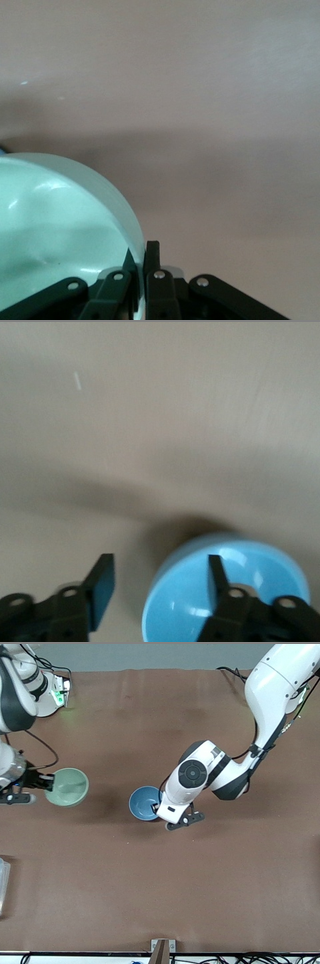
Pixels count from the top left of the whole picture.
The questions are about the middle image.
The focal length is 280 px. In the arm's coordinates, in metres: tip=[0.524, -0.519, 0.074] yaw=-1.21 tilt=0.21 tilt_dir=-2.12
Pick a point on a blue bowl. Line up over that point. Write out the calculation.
Blue bowl: at (257, 568)
Where the gripper would land: (153, 526)
Offset right in the picture ≈ 0.084 m
Offset up in the picture ≈ -0.034 m
Picture right, in the arm's axes = (cos(yaw), sin(yaw)) = (cos(-1.21), sin(-1.21)) = (0.353, -0.936)
Picture up, in the arm's axes = (-sin(yaw), cos(yaw)) = (0.936, 0.353)
Move = offset right × picture right + offset up × picture up = 0.084 × (0.353, -0.936) + (-0.034) × (0.936, 0.353) = (-0.002, -0.091) m
Target = tip + move = (0.524, -0.519) + (-0.002, -0.091) = (0.522, -0.610) m
Distance to move = √((-0.002)² + (-0.091)²) = 0.091 m
Lined up before the move (within 0.02 m)? 0.091 ≥ 0.02, so no
